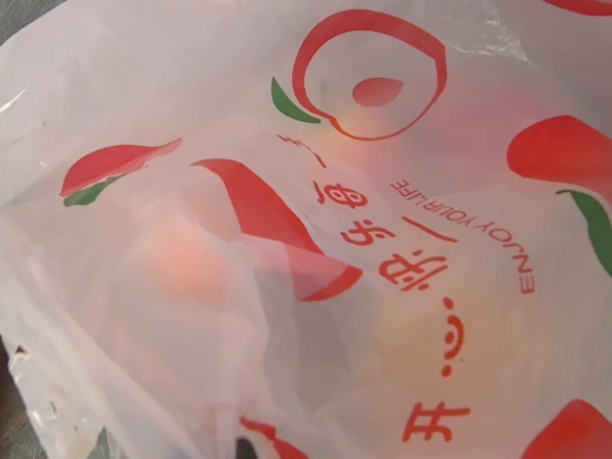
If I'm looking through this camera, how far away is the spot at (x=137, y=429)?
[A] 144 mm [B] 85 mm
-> [B]
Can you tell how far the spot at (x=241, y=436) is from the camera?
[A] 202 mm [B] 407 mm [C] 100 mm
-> [C]
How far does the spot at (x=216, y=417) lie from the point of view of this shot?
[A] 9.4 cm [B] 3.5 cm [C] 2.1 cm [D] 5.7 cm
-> [A]
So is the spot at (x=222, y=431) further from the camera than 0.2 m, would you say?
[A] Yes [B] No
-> [B]
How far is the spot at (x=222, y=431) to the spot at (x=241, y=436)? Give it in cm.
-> 0.9 cm
